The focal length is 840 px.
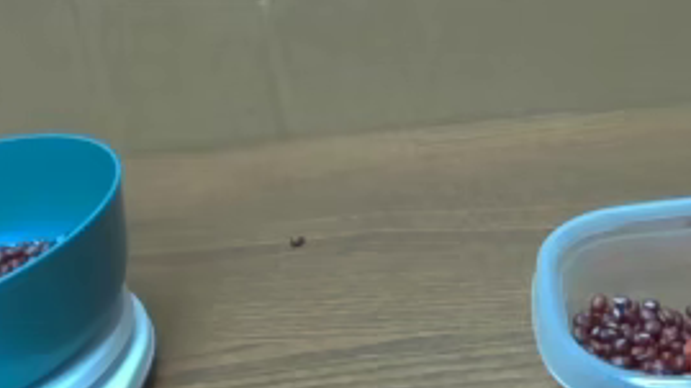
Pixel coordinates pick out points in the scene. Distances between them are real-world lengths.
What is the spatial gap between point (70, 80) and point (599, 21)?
40.6 cm

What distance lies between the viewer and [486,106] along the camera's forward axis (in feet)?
2.039

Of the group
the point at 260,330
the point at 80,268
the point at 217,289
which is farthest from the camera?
the point at 217,289

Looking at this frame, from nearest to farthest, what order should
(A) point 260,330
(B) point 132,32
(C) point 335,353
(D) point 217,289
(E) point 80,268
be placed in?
(E) point 80,268, (C) point 335,353, (A) point 260,330, (D) point 217,289, (B) point 132,32

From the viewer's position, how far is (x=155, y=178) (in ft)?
2.078

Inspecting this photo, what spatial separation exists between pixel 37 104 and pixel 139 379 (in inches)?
13.97

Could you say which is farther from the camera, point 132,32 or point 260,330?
point 132,32

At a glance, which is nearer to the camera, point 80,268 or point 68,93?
point 80,268

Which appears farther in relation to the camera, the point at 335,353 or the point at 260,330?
the point at 260,330

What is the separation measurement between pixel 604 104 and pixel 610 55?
0.123 ft

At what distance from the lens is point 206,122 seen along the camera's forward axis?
660mm

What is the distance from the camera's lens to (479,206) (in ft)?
1.669

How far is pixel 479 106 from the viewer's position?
0.622 metres

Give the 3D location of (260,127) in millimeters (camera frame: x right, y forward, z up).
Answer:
(-66, 656, 53)

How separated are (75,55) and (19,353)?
0.365 meters

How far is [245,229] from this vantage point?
0.537 meters

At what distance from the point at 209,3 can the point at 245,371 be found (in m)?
0.311

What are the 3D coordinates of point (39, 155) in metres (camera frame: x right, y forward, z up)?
(-0.161, 0.444, 0.021)

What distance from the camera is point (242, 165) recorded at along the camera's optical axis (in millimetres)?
624

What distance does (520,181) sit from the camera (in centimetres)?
53.0

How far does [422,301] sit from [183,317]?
0.428ft

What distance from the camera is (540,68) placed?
1.975 ft

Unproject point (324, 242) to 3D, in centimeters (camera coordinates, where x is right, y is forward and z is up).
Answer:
(-1.2, 50.3, -2.9)
